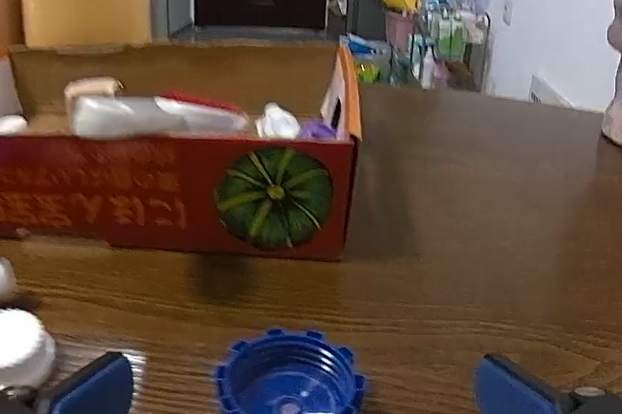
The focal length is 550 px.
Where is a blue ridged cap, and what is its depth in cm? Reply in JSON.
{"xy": [290, 393], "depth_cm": 19.6}
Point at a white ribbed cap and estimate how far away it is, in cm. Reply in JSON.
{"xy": [11, 350], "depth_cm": 19.5}
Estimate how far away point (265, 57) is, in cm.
45.1
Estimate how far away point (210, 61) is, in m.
0.454
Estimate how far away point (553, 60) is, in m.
1.279
